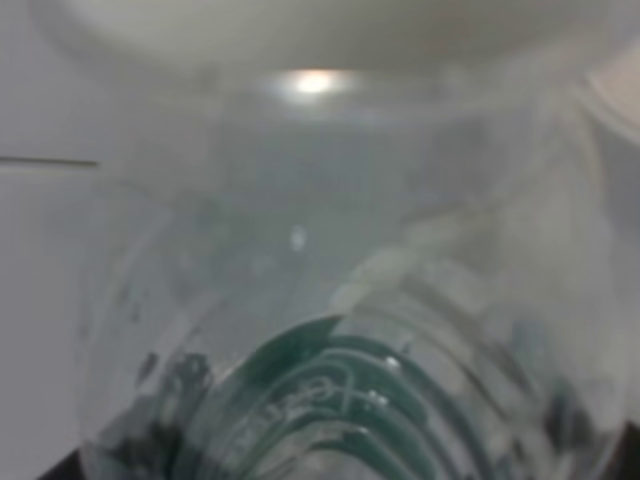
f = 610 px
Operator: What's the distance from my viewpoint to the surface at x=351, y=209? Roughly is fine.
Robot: 26 cm
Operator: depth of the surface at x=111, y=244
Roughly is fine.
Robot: 26 cm
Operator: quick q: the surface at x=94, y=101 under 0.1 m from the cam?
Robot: no
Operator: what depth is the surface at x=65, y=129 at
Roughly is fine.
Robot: 26 cm
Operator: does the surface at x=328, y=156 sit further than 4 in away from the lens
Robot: yes
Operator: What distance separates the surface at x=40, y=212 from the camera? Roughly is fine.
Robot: 25 cm
